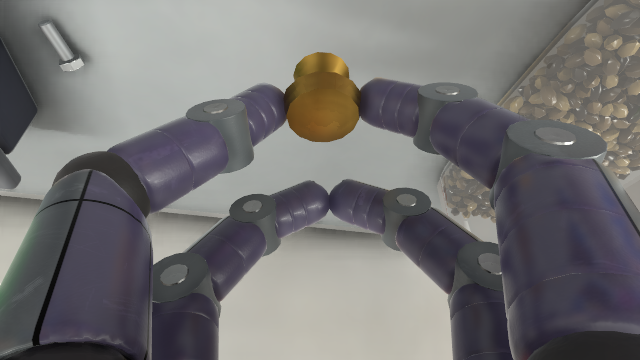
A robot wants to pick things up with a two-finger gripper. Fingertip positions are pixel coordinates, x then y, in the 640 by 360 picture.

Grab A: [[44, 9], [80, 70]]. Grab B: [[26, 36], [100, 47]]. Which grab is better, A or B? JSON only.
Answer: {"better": "A", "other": "slips"}

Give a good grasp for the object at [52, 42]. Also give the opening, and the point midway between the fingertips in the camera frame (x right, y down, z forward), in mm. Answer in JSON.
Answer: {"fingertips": [[27, 46], [105, 45]], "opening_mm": 50, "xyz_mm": [-165, -88, 227]}

